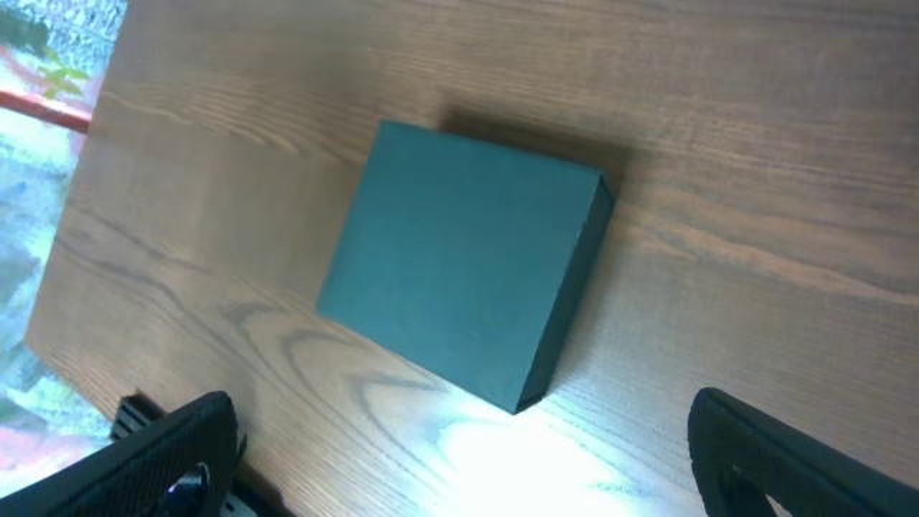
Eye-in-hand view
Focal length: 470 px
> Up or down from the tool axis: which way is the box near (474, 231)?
Move down.
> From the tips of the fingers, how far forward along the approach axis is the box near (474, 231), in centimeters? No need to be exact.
Approx. 26 centimeters.
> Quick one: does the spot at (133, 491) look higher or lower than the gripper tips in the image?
The spot at (133, 491) is lower in the image.
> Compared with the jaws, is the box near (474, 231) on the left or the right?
Right, I think.
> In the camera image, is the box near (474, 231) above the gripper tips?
Yes.
